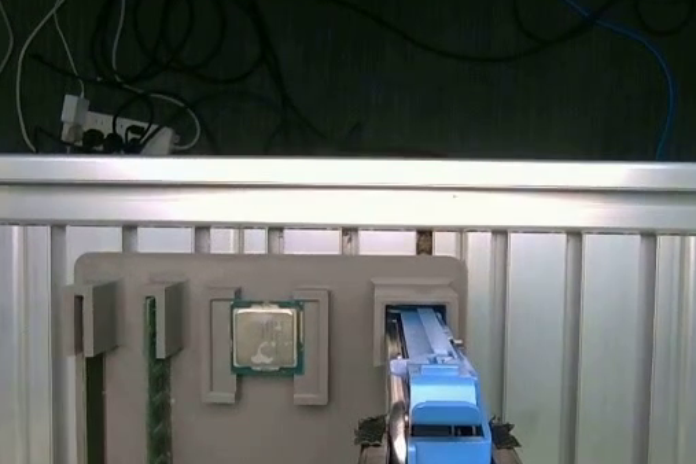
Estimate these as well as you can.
(1) Could you estimate how far the square processor is from the camera? (in inches) Write numbers in words.
Solution: Eleven inches
